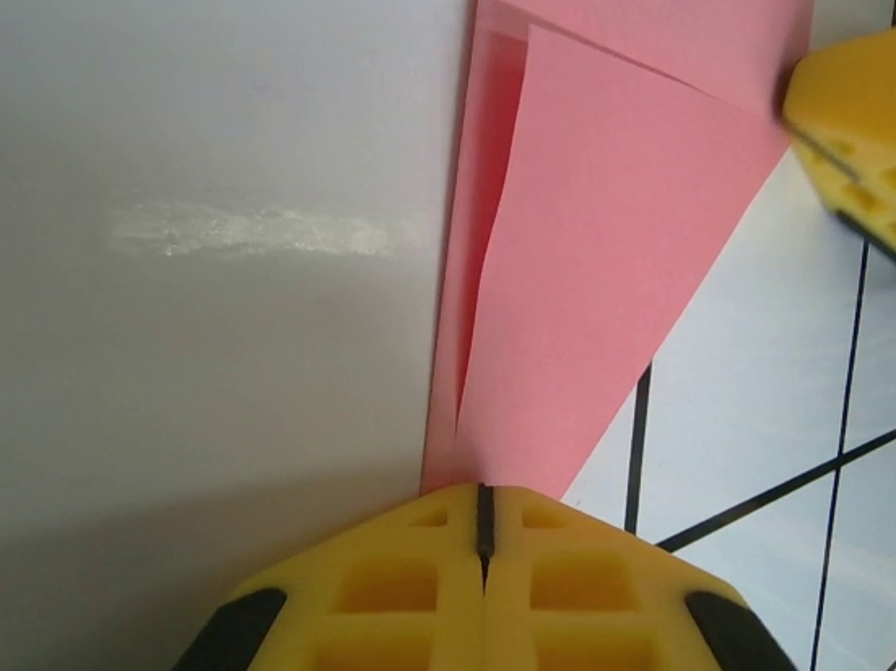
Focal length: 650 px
**Move the jaws to point at the white tile at (768, 553): how far each way? No need to be exact.**
Move 0.07 m to the right and 0.06 m down.

**Could you estimate how far the white tile at (768, 553) is from the camera? No need to be exact.**
Around 0.16 m.

**how far is the salmon-pink paper sheet at (661, 0) off the gripper centerline, left or right? No need to be exact.**
For the salmon-pink paper sheet at (661, 0): 0.03 m to the right.

**Forward gap along the gripper's pointing direction between gripper tips and the salmon-pink paper sheet at (661, 0)? No need to be exact.**
Roughly 0.05 m.

